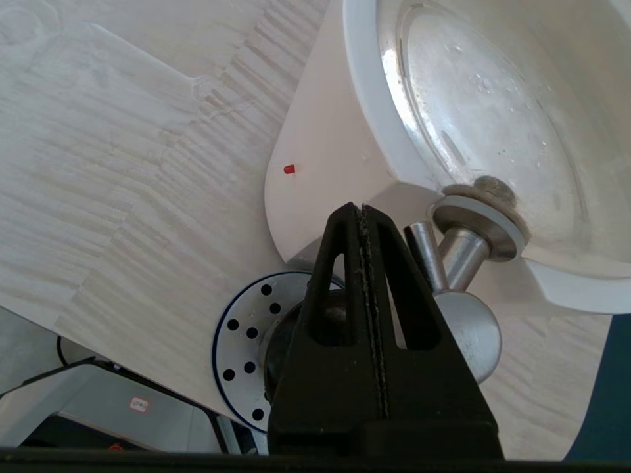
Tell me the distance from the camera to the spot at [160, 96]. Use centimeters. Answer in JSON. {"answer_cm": 36.1}
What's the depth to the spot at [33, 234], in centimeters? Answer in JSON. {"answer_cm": 31.6}
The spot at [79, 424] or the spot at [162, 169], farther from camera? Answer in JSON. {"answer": "spot at [79, 424]"}
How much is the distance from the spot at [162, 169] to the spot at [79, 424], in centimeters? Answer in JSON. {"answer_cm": 63.9}
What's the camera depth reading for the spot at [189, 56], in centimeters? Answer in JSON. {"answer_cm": 37.5}
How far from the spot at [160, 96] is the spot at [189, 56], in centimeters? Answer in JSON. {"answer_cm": 4.8}
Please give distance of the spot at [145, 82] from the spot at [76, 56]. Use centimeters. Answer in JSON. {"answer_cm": 5.8}
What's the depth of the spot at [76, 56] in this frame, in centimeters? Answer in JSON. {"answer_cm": 35.0}
